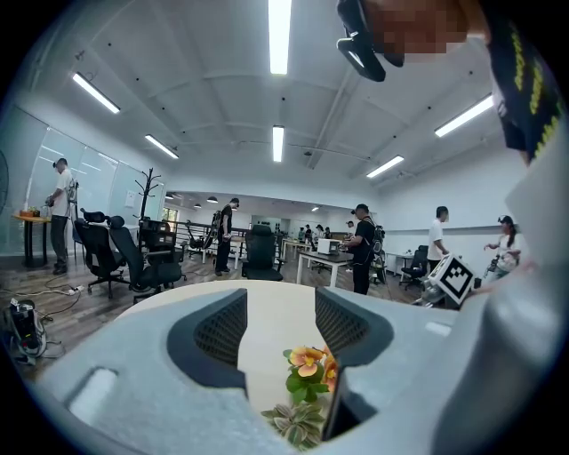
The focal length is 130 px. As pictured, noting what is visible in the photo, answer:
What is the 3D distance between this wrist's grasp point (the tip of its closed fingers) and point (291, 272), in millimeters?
3626

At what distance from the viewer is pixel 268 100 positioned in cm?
216.9

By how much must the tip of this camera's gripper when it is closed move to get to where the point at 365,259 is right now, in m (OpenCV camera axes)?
(1.217, 0.475, 1.704)

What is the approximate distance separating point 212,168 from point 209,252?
2.92m

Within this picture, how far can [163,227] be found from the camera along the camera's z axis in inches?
58.21

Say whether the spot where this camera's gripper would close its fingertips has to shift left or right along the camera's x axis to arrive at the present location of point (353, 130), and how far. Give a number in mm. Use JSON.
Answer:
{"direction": "right", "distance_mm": 1581}

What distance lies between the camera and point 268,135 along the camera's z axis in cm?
329.7

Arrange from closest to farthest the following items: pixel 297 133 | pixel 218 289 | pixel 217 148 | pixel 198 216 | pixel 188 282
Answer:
pixel 218 289, pixel 188 282, pixel 297 133, pixel 217 148, pixel 198 216

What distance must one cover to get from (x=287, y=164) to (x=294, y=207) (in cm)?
160.6

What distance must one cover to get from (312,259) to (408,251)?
11.486 feet

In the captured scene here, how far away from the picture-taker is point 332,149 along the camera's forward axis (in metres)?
3.40

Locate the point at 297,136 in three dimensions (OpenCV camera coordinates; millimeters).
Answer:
(337, -2342, 3158)

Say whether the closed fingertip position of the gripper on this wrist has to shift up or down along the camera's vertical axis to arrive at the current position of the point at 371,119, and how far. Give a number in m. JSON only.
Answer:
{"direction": "up", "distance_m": 2.258}

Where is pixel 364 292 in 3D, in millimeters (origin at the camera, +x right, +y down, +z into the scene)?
(1318, 1115, 1876)

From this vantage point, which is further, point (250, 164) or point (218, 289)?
point (250, 164)

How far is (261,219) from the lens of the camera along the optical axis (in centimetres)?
522.7

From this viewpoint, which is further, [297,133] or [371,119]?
[297,133]

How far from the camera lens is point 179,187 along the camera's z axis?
405.4 cm

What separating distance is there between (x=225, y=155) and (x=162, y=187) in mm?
2607

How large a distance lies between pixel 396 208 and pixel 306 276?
3915 mm

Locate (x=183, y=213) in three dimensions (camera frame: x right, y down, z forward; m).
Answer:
(-4.327, -0.486, 4.962)

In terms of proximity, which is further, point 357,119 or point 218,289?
point 357,119

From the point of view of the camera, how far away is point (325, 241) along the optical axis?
2296mm

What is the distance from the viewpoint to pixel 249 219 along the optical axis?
517.1 cm

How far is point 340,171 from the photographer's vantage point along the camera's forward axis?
14.663 ft

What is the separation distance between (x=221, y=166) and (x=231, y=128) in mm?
1497

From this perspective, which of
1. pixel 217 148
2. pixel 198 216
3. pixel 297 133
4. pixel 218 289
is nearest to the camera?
pixel 218 289
